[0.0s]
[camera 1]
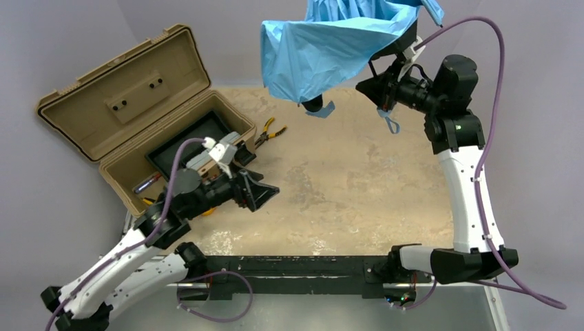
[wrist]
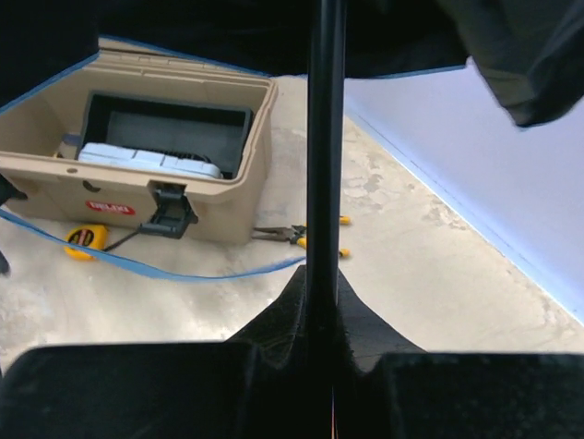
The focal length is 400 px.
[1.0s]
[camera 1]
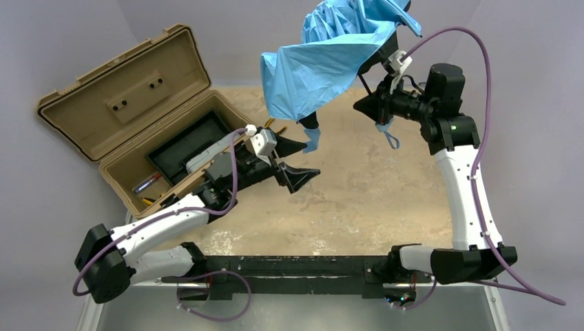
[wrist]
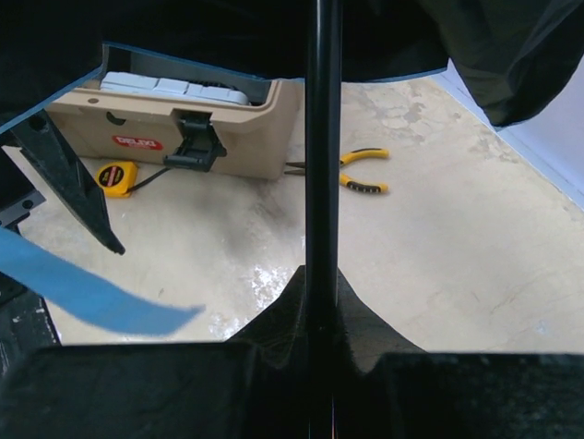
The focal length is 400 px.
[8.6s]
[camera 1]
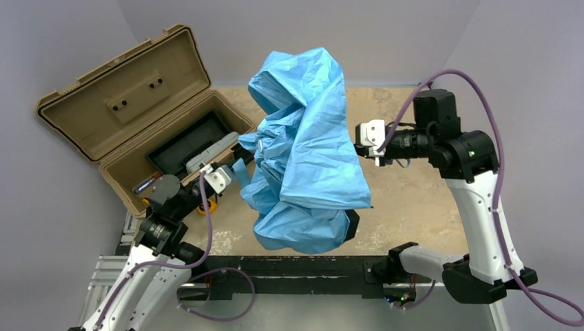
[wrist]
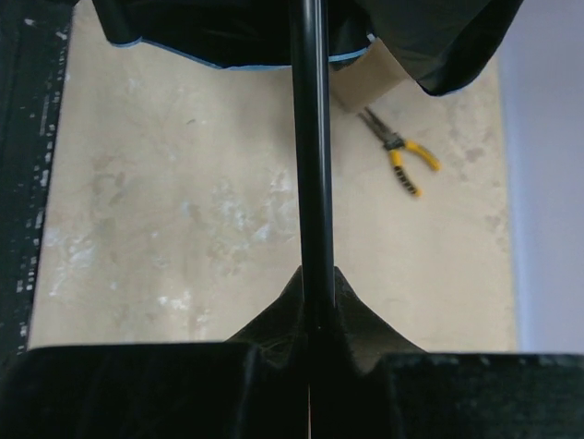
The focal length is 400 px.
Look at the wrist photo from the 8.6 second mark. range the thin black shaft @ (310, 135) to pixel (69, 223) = 17.1 inches.
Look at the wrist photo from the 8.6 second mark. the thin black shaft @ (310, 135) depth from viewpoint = 3.9 inches.
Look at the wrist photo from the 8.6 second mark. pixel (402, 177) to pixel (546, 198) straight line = 11.2 inches.
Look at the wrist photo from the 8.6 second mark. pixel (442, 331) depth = 24.0 inches.
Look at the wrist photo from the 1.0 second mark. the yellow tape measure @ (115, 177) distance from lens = 25.5 inches.
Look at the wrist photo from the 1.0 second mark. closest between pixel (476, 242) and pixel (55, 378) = Pixel (55, 378).
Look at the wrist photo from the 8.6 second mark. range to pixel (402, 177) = 24.3 inches.
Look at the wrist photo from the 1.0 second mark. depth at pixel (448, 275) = 20.7 inches.
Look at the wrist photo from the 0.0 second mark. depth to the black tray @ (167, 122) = 28.5 inches.
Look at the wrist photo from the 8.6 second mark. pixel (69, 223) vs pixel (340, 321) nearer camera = Pixel (340, 321).
